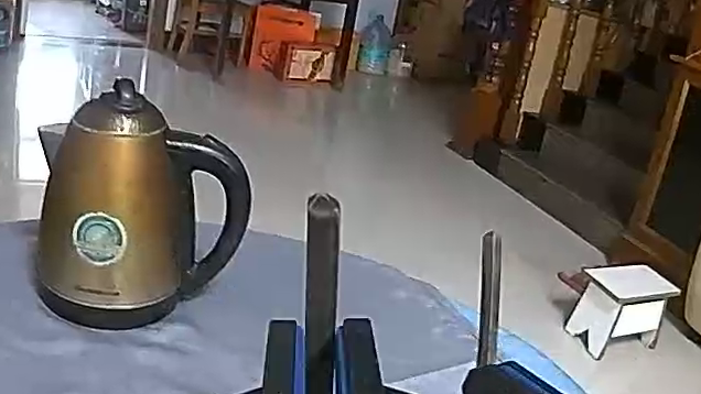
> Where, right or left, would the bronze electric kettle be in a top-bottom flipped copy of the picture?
left
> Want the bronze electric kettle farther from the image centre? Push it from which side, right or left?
right
